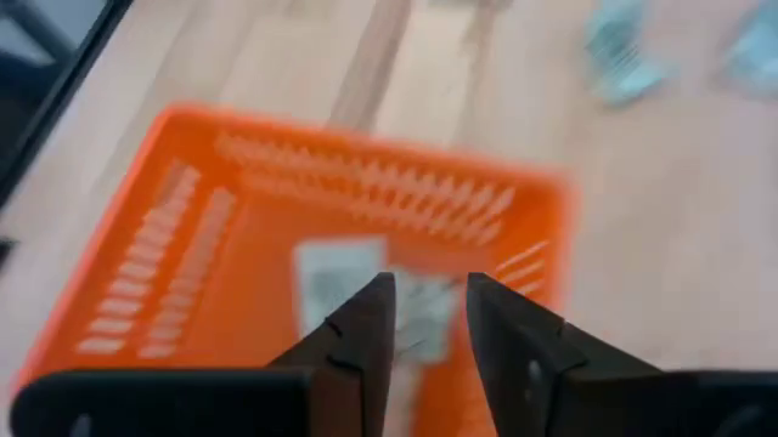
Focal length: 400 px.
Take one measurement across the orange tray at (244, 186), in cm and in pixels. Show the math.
Physical size ≈ 16.1 cm
Opposite edges: (89, 246), (566, 210)
Size in pixels = √((566 - 89)² + (246 - 210)²) = 478 px
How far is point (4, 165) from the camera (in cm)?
22.0
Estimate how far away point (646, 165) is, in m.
0.184
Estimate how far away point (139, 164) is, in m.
0.146
